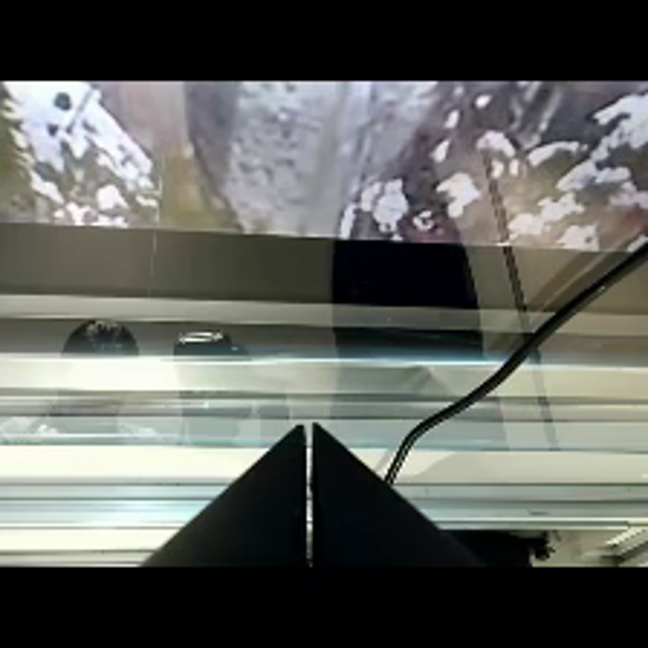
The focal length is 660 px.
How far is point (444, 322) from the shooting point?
559 millimetres

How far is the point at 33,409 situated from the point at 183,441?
12.0cm

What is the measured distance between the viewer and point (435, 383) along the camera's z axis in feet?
1.84

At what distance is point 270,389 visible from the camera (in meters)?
0.55

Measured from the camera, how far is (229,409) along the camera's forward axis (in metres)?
0.55

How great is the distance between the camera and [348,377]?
0.55 meters

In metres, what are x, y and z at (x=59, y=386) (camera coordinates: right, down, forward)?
(-0.175, 0.021, 0.522)

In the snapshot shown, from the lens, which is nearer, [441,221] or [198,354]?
[441,221]

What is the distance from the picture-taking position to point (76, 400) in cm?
52.8

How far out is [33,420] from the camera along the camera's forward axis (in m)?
0.52

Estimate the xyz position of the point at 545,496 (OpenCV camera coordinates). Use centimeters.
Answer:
(23.9, 12.3, 60.2)

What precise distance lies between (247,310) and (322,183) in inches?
13.19

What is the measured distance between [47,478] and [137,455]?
0.259 ft

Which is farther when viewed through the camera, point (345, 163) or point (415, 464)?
point (415, 464)

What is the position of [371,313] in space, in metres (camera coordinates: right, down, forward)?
(0.075, -0.038, 0.547)

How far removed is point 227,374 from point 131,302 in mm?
98

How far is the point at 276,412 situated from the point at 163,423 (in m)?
0.09

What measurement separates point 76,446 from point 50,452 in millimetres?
22

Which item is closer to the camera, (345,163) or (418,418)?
(345,163)

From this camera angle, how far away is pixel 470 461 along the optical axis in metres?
0.58

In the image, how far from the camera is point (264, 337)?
547 millimetres
